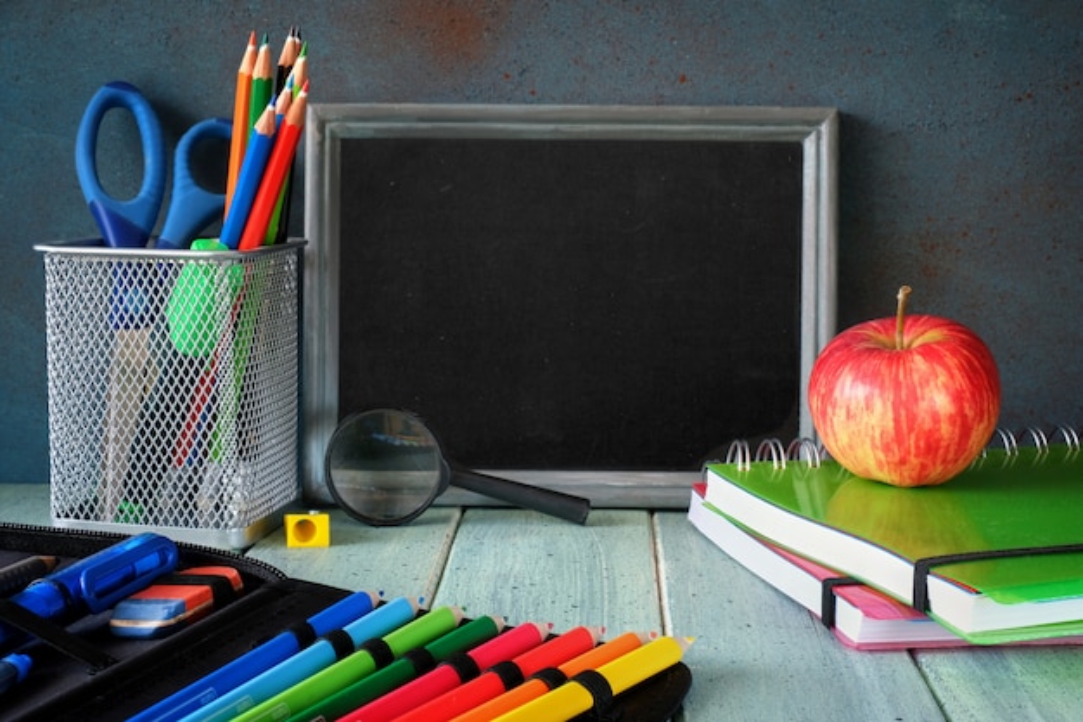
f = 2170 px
As seen in the photo, which lies farther from the camera: the pink notebook located at <827, 591> or the magnifying glass?
=> the magnifying glass
As seen in the photo, which lies farther from the camera: the surface at <879, 615> or the metal mesh pencil holder?
=> the metal mesh pencil holder
As seen in the photo, which lies farther from the camera: the surface at <838, 89> or the surface at <952, 613>?
=> the surface at <838, 89>
what's the real distance the red apple located at <905, 397> to the pink notebook located at <827, 591>
=> 87 millimeters
need distance the magnifying glass located at <416, 471> to the metal mesh pencil holder located at <172, 390>
=> 96 millimeters
Estimate how far from the lens the red apple is.
=> 746 millimeters
Distance from camera to the surface at <338, 456>: does it exceed 300 millimeters? Reply YES or NO.
=> YES
What is the direct line distance between the surface at <879, 615> and the surface at <952, 613>?
=> 25 millimeters
